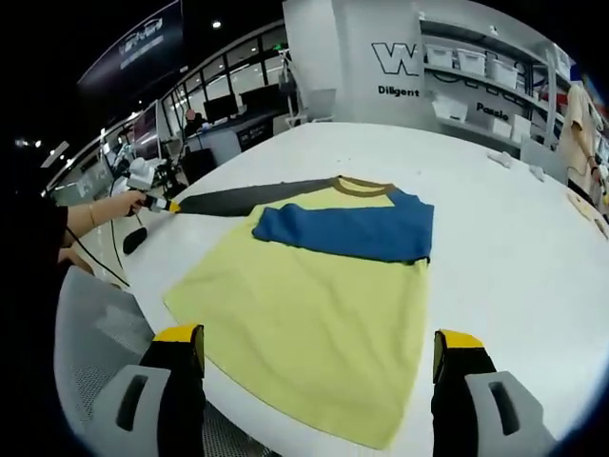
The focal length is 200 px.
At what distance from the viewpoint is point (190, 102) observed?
3.640 metres

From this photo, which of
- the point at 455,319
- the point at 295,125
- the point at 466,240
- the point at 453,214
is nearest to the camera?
the point at 455,319

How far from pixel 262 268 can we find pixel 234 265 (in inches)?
2.00

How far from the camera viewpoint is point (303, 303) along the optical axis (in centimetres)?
23.7

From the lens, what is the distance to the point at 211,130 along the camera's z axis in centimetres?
200.4

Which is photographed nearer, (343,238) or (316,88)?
(343,238)

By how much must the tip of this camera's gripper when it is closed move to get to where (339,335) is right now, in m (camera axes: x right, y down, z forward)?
(0.014, 0.050, 0.072)

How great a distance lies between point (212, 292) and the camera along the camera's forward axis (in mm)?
262

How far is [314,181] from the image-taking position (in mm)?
461

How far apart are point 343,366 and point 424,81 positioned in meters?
2.757

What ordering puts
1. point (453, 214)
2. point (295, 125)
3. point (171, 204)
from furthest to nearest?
1. point (295, 125)
2. point (171, 204)
3. point (453, 214)

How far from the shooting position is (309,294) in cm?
24.5

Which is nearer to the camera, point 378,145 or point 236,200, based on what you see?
point 236,200

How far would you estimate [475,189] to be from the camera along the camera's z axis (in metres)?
0.380

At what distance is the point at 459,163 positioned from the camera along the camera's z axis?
49.9cm

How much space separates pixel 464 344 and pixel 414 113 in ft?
8.911

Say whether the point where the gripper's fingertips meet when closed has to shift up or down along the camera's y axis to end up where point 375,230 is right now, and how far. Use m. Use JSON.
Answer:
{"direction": "up", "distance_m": 0.067}

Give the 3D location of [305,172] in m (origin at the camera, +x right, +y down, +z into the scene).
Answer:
(-0.026, -0.174, 0.512)

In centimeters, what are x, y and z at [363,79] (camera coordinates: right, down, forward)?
(61.5, -202.8, 191.7)

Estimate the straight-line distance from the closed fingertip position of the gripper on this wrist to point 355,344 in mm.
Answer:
90

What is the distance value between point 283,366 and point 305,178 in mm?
418

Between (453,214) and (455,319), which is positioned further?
(453,214)

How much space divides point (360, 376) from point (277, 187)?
42.7 centimetres

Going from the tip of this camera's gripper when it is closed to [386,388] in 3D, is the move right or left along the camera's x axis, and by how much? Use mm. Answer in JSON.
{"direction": "right", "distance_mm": 58}

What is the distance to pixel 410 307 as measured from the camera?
8.10 inches

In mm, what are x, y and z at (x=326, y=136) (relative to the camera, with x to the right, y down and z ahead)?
(48, -437, 783)

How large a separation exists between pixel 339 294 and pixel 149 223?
1.988 ft
